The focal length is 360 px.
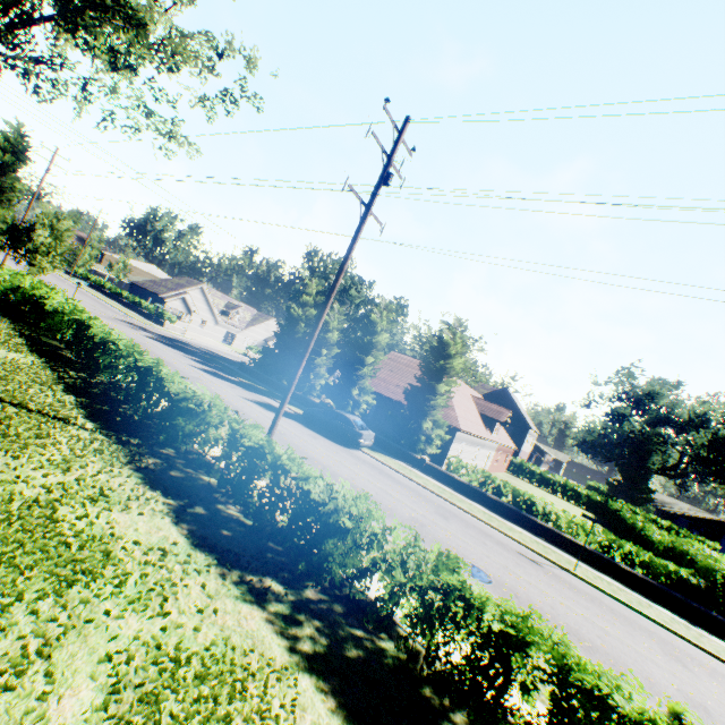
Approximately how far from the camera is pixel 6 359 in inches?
469

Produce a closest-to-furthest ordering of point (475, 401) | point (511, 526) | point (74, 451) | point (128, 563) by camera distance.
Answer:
point (128, 563) → point (74, 451) → point (511, 526) → point (475, 401)

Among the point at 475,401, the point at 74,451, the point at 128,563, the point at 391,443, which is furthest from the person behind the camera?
the point at 475,401

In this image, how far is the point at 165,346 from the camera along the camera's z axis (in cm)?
3022

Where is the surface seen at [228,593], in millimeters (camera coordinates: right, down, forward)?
(-2216, 3806, 5984)

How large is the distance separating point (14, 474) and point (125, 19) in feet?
55.8

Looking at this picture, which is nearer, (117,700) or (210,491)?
(117,700)

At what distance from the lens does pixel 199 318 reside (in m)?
57.3

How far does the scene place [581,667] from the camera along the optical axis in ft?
15.8

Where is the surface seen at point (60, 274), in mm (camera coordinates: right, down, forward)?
(-47548, -13827, 57094)

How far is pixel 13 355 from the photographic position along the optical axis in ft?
41.8

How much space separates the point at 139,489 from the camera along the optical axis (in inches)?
309

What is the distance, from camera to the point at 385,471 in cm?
1927

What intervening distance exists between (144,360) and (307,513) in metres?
8.54

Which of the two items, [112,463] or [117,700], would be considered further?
[112,463]

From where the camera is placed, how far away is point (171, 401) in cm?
1088

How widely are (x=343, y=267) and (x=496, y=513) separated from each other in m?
16.6

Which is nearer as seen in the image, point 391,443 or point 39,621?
point 39,621

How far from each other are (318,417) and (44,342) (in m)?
13.8

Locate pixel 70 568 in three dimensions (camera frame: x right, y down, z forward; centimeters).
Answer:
(-413, 291, 514)

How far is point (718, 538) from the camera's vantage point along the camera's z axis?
178ft

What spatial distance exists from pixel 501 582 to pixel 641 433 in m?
80.2

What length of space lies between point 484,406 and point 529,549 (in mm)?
22547
